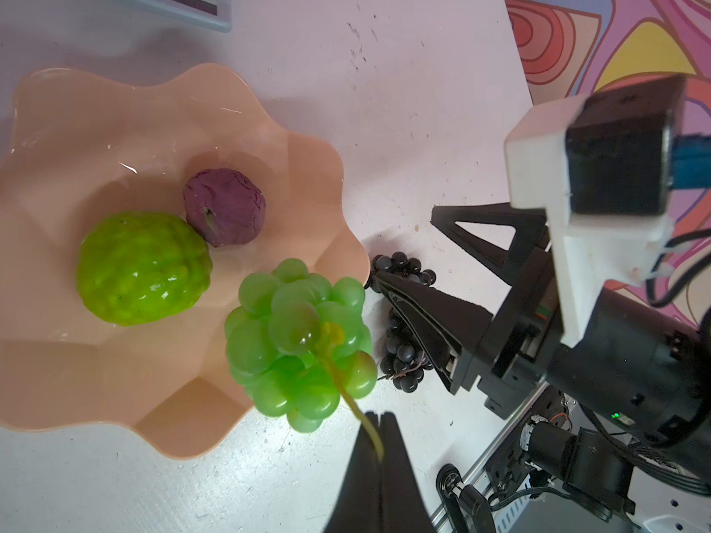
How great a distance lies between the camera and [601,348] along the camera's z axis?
0.13 m

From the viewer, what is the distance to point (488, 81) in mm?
434

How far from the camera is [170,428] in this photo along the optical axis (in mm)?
217

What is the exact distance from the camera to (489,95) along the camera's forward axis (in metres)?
0.43

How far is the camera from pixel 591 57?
1.437ft

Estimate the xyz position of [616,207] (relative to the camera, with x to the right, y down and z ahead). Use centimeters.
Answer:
(8.6, -1.8, 9.2)

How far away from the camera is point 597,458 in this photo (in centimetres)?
34.8

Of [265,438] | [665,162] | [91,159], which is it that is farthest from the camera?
[265,438]

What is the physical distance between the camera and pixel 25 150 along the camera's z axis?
0.19m

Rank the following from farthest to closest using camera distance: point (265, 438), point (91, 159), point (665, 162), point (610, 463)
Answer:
1. point (610, 463)
2. point (265, 438)
3. point (91, 159)
4. point (665, 162)

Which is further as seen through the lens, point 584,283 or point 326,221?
point 326,221

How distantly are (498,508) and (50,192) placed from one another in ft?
1.86

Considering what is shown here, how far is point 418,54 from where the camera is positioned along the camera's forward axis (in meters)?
0.38

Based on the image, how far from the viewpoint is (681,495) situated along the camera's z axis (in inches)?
11.21

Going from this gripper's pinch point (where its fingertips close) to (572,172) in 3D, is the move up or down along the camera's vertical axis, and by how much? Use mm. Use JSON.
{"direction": "up", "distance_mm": 79}

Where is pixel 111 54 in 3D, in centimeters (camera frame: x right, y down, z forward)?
(-19.1, -15.6, 24.5)

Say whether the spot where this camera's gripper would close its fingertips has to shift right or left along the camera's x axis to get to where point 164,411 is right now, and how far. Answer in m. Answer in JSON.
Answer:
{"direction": "left", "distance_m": 0.141}

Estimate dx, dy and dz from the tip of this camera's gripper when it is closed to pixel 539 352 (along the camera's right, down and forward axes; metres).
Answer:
(0.074, -0.015, 0.029)

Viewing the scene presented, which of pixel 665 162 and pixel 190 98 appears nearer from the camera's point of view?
pixel 665 162

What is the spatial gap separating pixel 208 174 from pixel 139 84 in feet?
0.33

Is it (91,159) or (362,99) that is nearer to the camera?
(91,159)

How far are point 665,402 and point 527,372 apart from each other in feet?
0.20

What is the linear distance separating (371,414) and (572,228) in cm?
9.3

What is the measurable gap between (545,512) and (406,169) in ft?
1.84

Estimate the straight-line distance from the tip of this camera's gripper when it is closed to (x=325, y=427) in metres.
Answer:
0.26

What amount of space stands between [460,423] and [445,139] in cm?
36.6

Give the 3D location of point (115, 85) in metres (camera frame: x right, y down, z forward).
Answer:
(-0.153, -0.109, 0.201)
